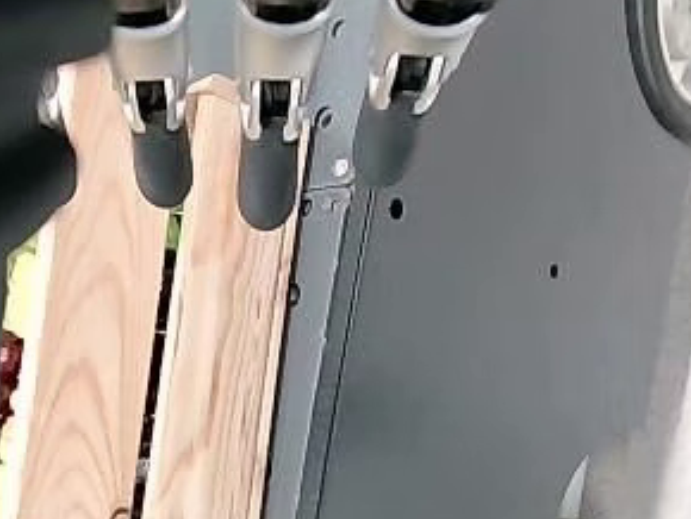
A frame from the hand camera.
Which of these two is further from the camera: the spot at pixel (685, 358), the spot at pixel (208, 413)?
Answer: spot at pixel (685, 358)
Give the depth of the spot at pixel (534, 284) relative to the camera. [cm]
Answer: 52.2
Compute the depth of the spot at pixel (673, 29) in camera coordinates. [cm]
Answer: 65.2
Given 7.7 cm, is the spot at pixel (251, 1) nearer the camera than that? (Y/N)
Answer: N.
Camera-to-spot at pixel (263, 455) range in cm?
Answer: 38.0
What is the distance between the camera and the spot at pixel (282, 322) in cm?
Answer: 39.5
